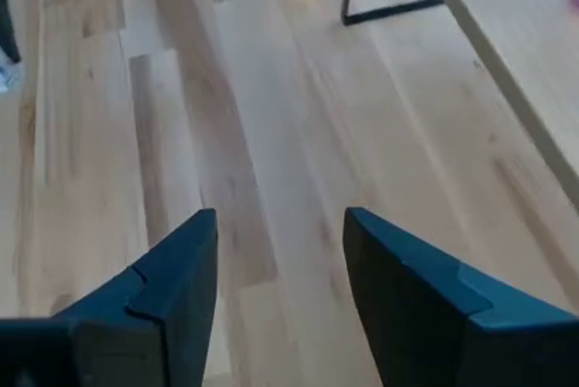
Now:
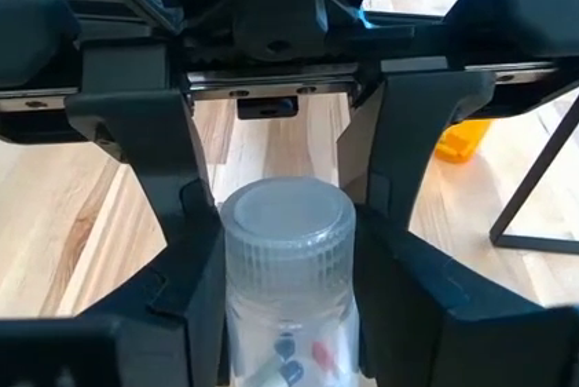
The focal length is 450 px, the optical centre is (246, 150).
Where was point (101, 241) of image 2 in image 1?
[46, 118]
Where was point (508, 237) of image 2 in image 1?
[354, 16]
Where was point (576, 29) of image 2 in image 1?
out of view
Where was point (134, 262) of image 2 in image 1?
[78, 123]
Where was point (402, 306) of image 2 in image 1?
on the gripper
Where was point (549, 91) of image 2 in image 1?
out of view
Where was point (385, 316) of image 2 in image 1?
on the gripper
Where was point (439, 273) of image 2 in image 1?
on the gripper
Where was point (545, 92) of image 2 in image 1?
out of view
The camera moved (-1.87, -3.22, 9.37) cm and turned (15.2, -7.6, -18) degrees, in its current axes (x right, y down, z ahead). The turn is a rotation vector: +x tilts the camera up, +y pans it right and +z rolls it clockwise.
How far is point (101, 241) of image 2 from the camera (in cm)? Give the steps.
In image 1: (46, 118)
Lens distortion: small
With the camera's turn undone = (46, 118) rotated by (-15.2, 7.6, 18) degrees = (114, 186)
Parallax in y = 186 - 241 = -55 px
Pixels from centre = 186 - 150 = 36 px
Depth = (focal length * move down - pixels from centre * move ahead) / parallax = (450 * (-3.22) - 36 * 9.37) / (-55) = (-1449 - 337.32) / (-55) = -1786.32 / (-55) = 32.5 cm
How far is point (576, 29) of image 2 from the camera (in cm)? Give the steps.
In image 1: out of view, so can't triangulate
Depth ≈ 10.1 cm
